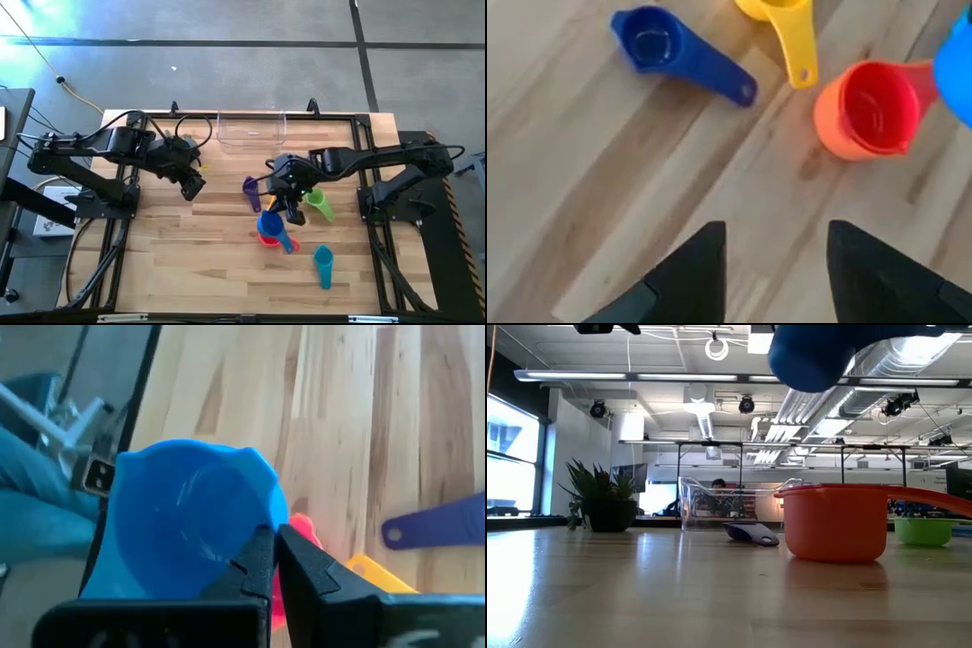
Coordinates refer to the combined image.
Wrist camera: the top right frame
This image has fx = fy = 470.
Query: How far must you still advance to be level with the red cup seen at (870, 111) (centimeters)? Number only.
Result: 33.0
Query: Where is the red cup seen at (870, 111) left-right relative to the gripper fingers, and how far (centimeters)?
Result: 11.0 to the right
